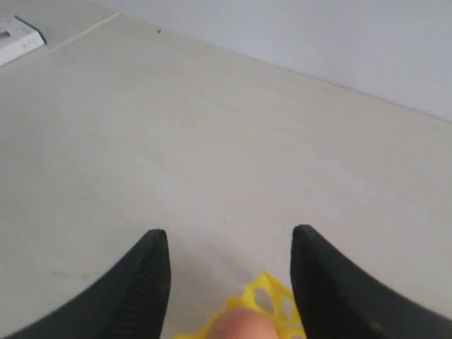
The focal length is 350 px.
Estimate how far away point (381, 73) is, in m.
0.377
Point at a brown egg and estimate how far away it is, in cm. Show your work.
Pixel: (239, 323)
Edges: (212, 323), (272, 323)
Size in pixels = 272 - 212 = 60 px
True size ≈ 3.4 cm
Depth = focal length × true size / size in pixels = 350 × 3.4 / 60 = 19.8 cm
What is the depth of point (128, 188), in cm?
36.1
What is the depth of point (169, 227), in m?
0.325
